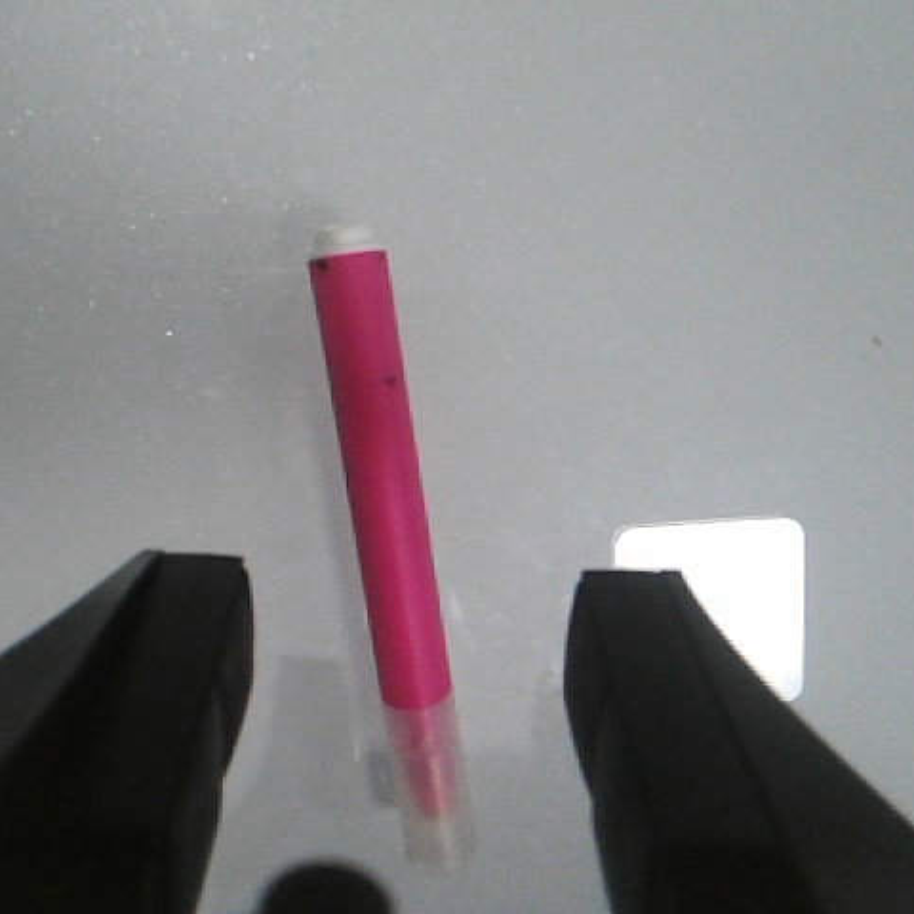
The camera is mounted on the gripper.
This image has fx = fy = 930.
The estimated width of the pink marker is 1.5 cm.
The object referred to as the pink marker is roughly 14.3 cm long.
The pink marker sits 18.2 cm from the camera.
